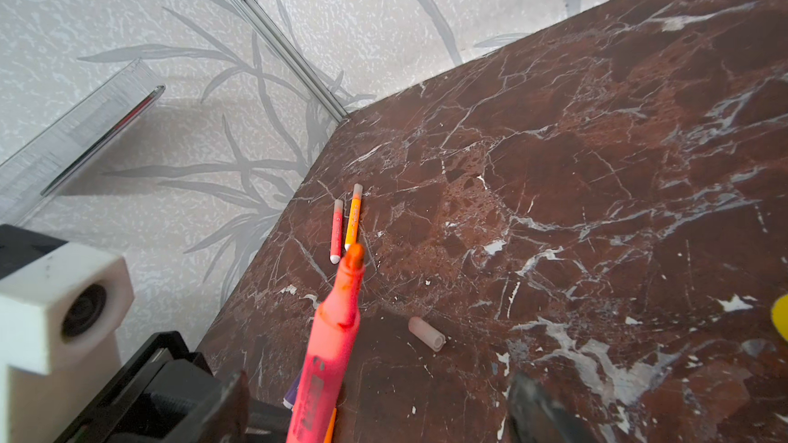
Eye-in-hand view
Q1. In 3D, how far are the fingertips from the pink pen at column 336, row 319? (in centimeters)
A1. 2.1cm.

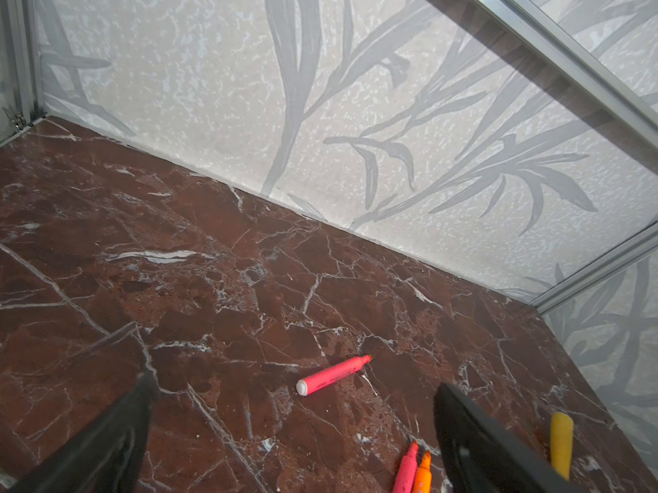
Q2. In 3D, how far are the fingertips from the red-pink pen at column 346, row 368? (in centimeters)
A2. 28.1cm.

